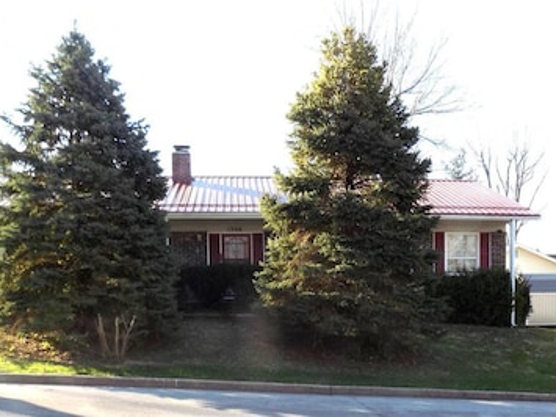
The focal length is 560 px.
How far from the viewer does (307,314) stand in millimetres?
10194

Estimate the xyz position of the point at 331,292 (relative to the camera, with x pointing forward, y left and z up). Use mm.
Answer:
(10182, -987, -1534)

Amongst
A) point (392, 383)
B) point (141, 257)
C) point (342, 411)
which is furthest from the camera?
point (141, 257)

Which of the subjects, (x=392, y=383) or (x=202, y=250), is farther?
(x=202, y=250)

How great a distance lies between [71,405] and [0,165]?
18.2 ft

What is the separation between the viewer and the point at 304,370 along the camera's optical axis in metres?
9.65

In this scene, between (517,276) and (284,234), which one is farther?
(517,276)

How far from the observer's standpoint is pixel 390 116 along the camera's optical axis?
1089 cm

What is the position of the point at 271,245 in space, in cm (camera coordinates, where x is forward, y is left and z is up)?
(1091, 10, -71)

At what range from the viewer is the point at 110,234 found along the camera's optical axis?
10.4m

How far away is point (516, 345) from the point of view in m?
12.1

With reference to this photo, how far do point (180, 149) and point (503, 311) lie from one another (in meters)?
11.4

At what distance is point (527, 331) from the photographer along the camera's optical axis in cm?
1362

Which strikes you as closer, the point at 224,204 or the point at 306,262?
the point at 306,262

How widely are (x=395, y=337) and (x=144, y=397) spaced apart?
15.0 ft

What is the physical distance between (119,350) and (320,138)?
17.0 ft

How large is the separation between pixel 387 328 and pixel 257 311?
9.14 feet

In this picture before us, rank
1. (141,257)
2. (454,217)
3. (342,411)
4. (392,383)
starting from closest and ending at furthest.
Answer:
1. (342,411)
2. (392,383)
3. (141,257)
4. (454,217)

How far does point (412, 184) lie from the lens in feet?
35.0

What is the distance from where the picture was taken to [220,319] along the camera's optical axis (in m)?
13.7

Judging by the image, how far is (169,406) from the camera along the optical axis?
7096mm

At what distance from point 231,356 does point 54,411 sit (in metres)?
4.22

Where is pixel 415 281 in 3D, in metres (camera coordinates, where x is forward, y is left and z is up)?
(10.42, -2.63, -1.39)
